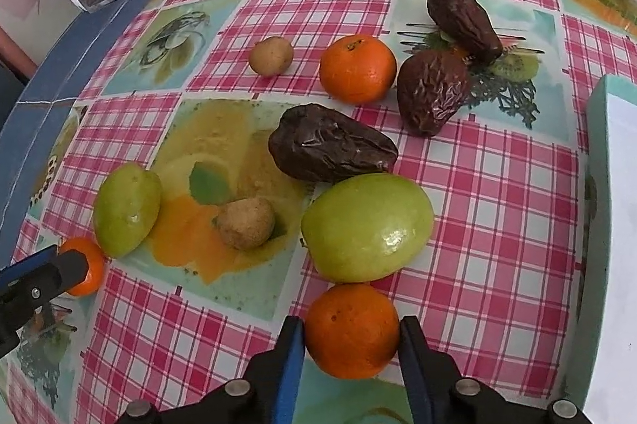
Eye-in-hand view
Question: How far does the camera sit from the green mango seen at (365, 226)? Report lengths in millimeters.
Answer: 111 mm

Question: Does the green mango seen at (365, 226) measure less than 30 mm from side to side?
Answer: no

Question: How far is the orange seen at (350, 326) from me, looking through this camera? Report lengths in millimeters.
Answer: 107 mm

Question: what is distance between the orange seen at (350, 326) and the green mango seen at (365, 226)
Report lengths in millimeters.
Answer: 34 mm

